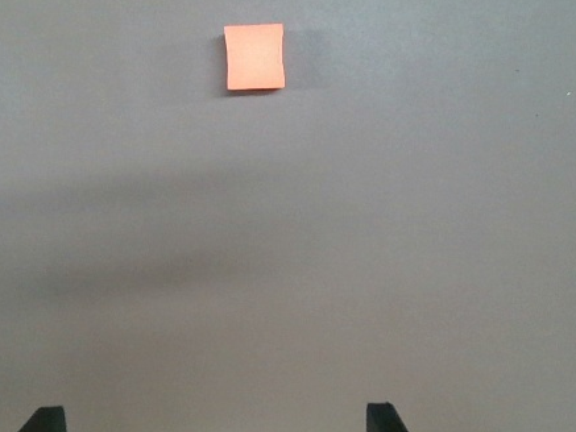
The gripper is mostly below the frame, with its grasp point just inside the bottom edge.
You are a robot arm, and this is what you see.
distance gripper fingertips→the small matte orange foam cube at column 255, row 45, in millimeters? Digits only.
441

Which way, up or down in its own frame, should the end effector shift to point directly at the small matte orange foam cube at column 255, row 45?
up

